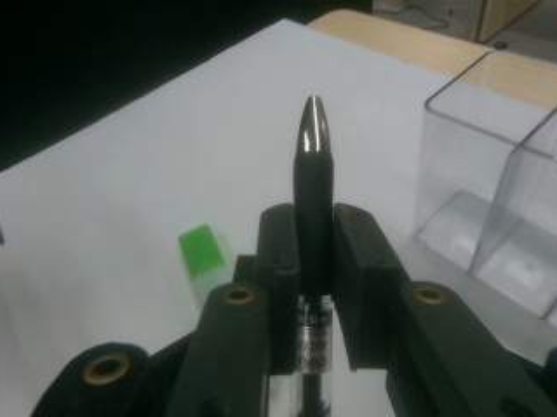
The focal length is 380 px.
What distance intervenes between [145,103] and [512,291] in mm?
391

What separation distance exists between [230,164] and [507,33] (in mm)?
1739

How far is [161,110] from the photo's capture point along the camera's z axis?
41.1cm

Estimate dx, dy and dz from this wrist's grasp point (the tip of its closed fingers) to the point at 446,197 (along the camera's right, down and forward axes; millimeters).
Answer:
(79, -13, 86)

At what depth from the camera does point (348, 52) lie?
1.363 ft

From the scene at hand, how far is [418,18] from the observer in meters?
1.771

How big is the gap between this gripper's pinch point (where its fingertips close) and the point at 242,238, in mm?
167

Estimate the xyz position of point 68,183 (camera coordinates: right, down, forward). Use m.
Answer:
(-0.198, -0.024, 0.357)

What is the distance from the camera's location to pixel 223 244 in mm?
275

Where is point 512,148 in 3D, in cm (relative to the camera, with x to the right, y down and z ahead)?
(9.3, -2.4, 14.8)

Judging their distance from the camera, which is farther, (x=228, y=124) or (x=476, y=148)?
(x=228, y=124)

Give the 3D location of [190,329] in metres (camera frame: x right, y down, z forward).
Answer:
(-0.055, 0.075, 0.235)

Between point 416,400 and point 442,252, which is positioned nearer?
point 416,400

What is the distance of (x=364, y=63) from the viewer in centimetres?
39.8

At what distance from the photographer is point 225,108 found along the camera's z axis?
0.390 meters

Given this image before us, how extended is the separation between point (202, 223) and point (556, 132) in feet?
0.745

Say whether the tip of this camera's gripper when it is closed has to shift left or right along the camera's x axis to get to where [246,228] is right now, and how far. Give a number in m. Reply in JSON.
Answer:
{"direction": "left", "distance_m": 0.033}

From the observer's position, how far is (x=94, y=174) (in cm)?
35.8

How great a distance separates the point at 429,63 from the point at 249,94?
0.654ft

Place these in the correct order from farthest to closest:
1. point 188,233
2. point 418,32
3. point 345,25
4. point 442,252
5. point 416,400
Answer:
point 345,25, point 418,32, point 188,233, point 442,252, point 416,400

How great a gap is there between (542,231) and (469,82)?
7.9 centimetres

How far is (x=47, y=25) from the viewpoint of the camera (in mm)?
518

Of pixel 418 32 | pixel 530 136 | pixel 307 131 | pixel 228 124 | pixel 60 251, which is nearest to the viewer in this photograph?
pixel 307 131

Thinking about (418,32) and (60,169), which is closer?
(60,169)

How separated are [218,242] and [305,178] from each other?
19.9cm

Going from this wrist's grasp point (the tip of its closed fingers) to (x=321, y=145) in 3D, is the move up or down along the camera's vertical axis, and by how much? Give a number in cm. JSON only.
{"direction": "up", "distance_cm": 2.1}

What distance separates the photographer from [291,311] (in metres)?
0.071
